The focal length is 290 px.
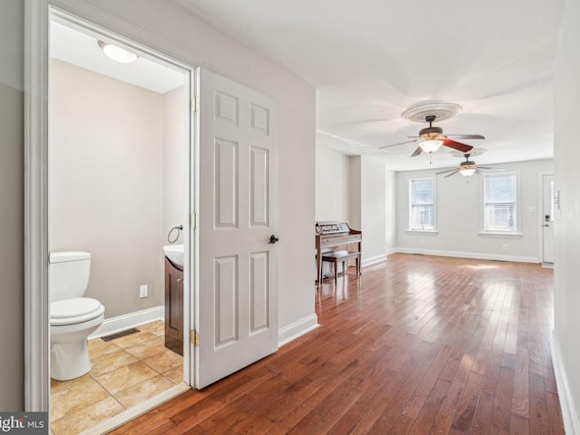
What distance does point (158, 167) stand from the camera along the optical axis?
3.33m

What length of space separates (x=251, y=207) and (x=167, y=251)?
3.00 feet

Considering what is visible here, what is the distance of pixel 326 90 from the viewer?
311 centimetres

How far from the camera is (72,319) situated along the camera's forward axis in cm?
206

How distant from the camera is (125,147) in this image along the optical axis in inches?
121

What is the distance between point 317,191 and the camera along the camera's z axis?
5.67 m

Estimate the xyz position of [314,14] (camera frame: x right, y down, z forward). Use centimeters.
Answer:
(17, -134, 194)

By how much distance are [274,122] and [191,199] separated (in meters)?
0.99

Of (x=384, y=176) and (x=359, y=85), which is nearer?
(x=359, y=85)

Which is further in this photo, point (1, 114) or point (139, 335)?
point (139, 335)

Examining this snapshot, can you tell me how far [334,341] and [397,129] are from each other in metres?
3.31

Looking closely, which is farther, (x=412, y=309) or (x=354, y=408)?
(x=412, y=309)

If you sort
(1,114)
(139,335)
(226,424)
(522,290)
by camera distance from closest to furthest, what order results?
1. (1,114)
2. (226,424)
3. (139,335)
4. (522,290)

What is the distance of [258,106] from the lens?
2344 mm

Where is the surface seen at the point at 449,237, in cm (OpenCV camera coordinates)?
(437, 55, 787)

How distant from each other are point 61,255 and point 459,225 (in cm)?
824

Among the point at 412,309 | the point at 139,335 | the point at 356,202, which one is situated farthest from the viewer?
the point at 356,202

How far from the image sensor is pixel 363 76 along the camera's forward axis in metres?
2.78

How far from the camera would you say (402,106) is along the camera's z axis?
3461 millimetres

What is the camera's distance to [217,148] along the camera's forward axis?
2.07 m

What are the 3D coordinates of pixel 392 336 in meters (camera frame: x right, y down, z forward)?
(1.00, 1.15, 2.79)

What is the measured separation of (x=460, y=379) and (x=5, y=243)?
107 inches

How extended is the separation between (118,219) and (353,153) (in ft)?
15.6
